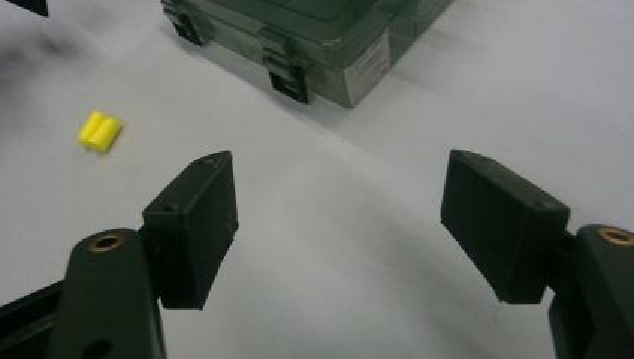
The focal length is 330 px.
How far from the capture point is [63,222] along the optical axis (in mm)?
197

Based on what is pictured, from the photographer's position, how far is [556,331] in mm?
67

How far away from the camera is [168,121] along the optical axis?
0.217m

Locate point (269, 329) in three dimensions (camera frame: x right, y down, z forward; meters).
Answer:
(-0.019, 0.063, 0.135)

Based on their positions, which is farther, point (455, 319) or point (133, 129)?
point (133, 129)

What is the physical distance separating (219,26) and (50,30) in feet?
0.846

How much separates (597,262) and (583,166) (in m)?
0.100

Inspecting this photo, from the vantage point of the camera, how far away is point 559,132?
14.4 cm

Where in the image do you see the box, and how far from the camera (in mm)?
(314, 41), 149 mm

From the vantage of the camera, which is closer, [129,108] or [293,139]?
[293,139]

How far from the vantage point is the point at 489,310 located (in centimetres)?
11.8

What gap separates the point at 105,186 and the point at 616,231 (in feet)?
0.778

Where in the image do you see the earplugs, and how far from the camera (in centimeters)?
[100, 130], 21.5 centimeters

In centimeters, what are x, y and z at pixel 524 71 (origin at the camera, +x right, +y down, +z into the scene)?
(10.7, -5.6, 16.6)

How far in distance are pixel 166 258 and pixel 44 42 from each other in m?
0.389

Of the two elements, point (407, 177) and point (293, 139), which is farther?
point (293, 139)

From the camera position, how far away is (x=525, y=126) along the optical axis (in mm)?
150

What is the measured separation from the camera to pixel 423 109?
0.169 meters

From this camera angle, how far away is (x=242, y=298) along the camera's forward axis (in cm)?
14.4
